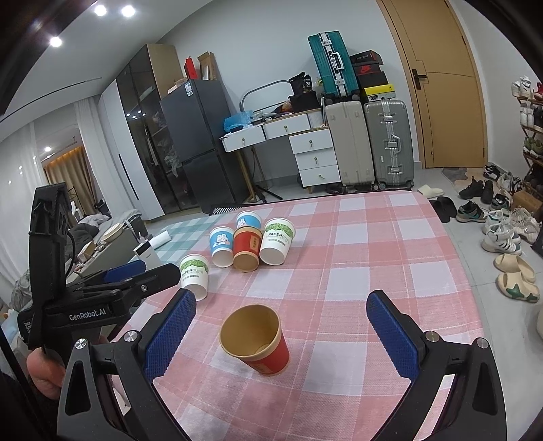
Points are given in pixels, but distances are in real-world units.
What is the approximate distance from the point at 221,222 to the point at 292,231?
1.200 feet

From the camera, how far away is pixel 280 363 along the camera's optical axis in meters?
0.22

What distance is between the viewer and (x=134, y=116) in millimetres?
1924

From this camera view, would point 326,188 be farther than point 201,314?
Yes

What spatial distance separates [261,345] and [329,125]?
1651mm

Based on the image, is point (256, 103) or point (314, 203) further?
point (256, 103)

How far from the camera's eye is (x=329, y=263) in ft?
1.29

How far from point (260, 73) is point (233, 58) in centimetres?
41.9

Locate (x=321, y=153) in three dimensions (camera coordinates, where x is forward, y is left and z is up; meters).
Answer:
(1.642, -0.343, 0.680)

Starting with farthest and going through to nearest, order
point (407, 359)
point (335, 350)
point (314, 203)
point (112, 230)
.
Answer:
point (112, 230) > point (314, 203) > point (335, 350) > point (407, 359)

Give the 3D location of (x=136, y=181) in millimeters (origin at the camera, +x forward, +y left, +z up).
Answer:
(2442, 2116, 781)

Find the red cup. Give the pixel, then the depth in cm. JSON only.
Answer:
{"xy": [256, 341], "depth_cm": 25.9}

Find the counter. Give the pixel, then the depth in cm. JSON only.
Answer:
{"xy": [390, 244], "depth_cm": 38.2}

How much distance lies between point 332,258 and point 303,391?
10.27 inches

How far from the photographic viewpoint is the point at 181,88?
5.009 ft

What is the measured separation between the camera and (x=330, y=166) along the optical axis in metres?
1.69

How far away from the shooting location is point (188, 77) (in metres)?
1.72

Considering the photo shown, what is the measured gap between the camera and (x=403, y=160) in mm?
1407

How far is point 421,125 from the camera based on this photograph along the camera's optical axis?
1.59 meters
